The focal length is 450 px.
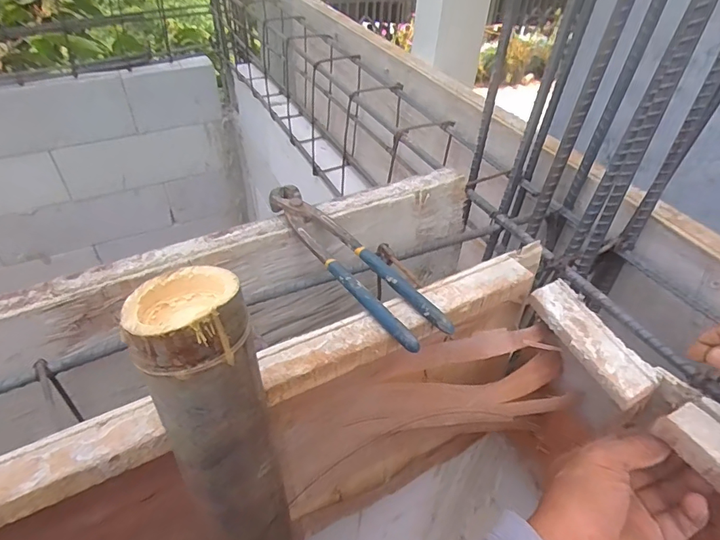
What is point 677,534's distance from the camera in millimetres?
324

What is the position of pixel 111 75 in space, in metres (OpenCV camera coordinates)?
(-0.784, -0.614, 1.419)

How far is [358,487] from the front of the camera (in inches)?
19.59

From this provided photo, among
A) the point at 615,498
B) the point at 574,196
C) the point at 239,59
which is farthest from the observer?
the point at 239,59

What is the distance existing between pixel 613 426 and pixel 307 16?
1.041 m

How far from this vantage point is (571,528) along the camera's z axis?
30.0 centimetres

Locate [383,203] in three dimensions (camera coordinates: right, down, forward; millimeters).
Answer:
(24, -69, 465)

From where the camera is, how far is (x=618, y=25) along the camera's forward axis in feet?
1.108

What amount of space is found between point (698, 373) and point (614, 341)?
2.62 inches

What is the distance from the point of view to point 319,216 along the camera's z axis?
1.391 feet

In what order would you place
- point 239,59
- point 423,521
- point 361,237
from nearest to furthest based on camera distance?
point 361,237, point 423,521, point 239,59

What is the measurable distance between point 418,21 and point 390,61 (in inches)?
51.57

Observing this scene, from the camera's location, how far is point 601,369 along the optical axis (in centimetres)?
34.4

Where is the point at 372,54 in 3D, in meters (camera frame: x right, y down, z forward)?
(0.024, -0.413, 0.861)

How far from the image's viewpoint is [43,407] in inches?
15.71

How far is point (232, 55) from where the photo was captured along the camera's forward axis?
1.493 metres

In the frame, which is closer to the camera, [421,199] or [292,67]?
[421,199]

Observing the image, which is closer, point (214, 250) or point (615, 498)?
point (615, 498)

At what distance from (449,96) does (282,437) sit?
0.558 m

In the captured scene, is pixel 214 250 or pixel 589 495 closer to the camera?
pixel 589 495

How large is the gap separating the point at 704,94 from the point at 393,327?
1.069ft

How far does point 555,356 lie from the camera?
0.418 meters

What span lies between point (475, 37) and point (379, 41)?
1374 mm
